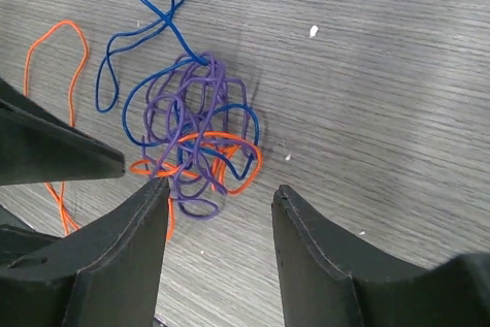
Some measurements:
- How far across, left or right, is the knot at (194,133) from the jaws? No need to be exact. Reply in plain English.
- The arm's lateral step to align the jaws with the knot at (194,133) is 15 mm to the left.
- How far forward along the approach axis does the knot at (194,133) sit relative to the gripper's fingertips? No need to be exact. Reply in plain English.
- The approach depth from the fingertips to the knot at (194,133) is about 60 mm.
